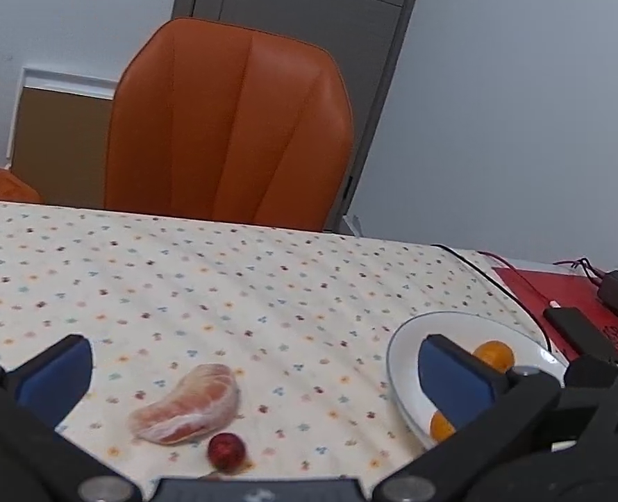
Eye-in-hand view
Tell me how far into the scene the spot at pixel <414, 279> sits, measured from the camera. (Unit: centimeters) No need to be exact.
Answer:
60
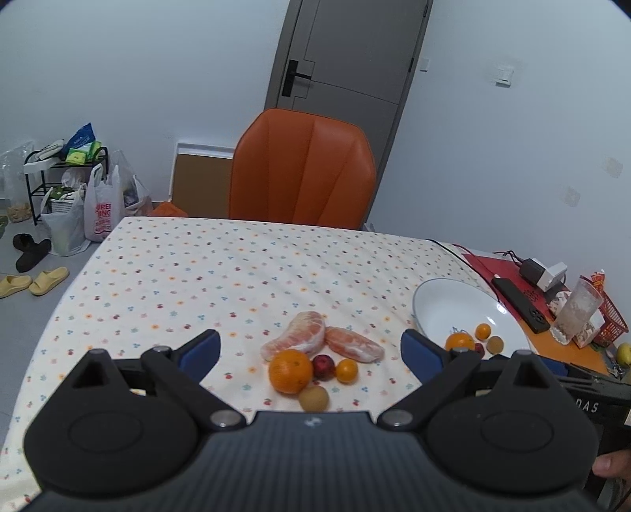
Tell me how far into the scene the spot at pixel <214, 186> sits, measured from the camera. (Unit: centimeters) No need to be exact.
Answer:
166
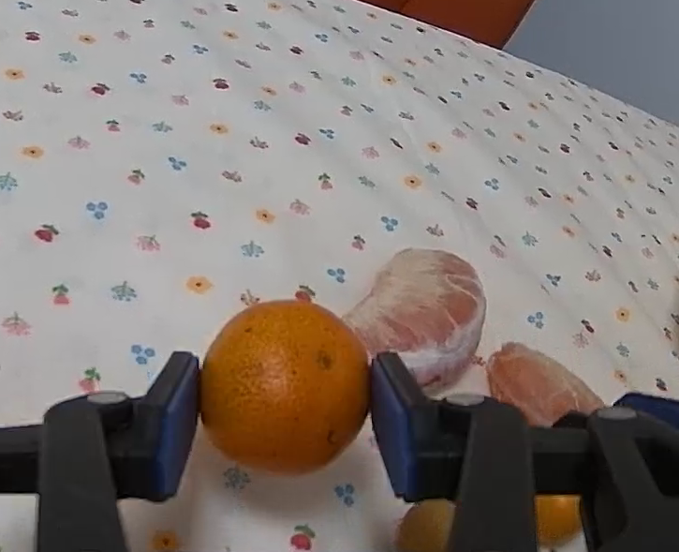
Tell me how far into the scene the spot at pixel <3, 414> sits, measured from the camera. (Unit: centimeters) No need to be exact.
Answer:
17
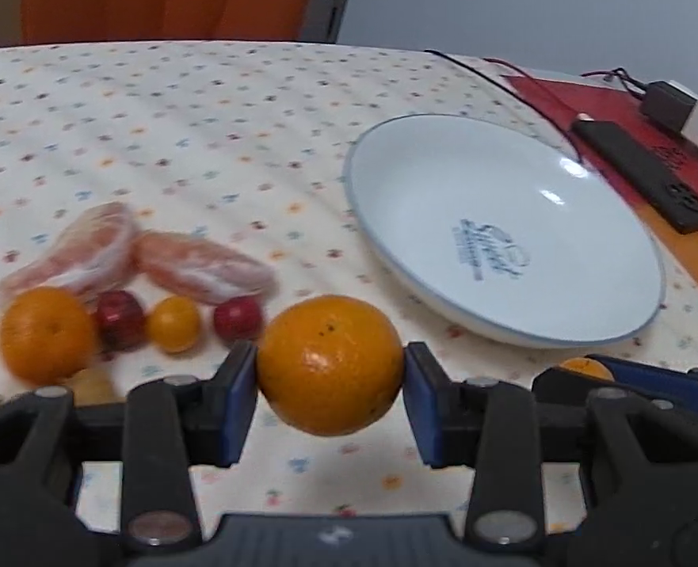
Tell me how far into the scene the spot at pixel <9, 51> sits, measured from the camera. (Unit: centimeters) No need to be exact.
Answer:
41
